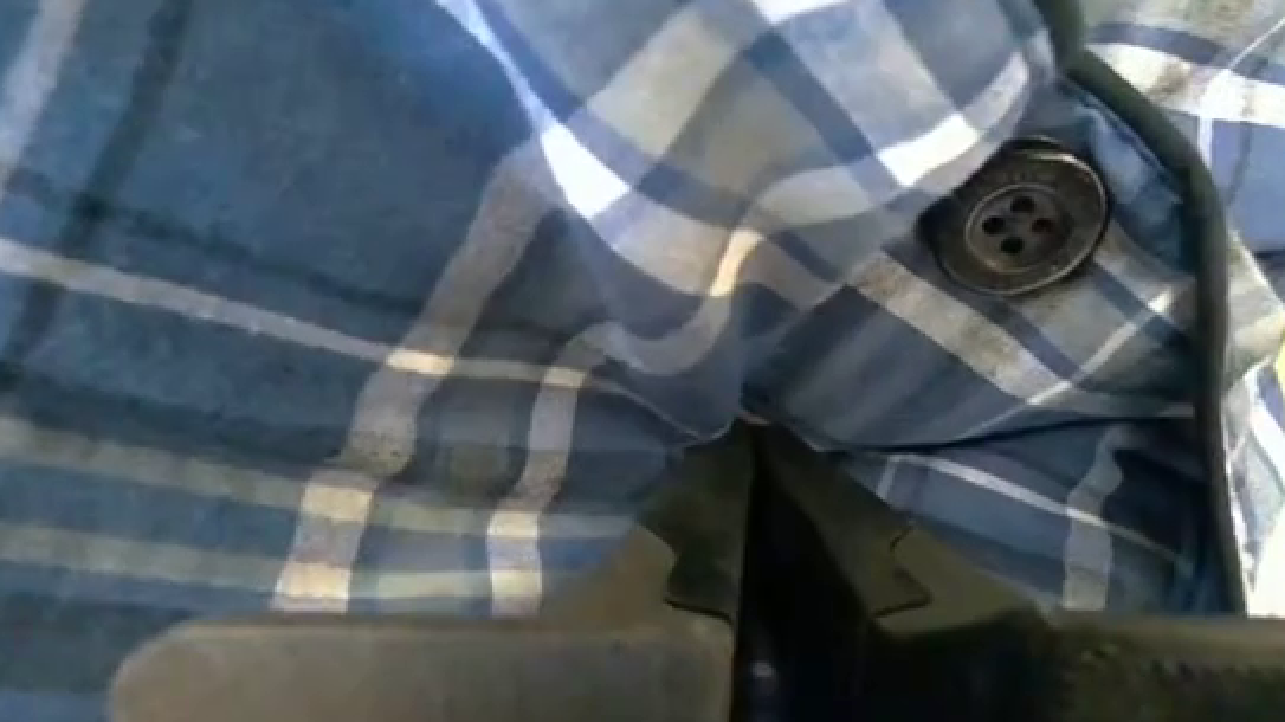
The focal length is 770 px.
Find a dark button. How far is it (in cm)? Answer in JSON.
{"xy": [1018, 218], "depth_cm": 10.2}
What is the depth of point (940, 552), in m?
0.069
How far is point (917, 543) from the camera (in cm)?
7.1
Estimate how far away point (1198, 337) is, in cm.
10.8
